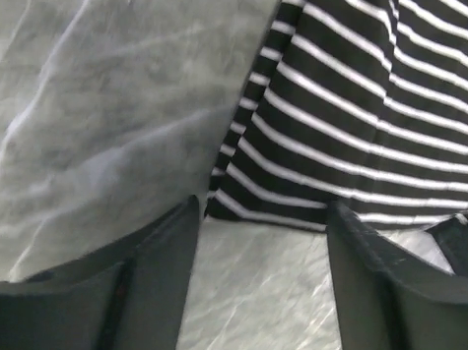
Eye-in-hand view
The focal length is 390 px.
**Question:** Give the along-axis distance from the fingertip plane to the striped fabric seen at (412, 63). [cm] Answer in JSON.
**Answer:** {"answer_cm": 5}

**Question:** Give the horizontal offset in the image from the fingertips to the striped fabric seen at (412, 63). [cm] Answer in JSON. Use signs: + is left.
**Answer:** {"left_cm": -6}

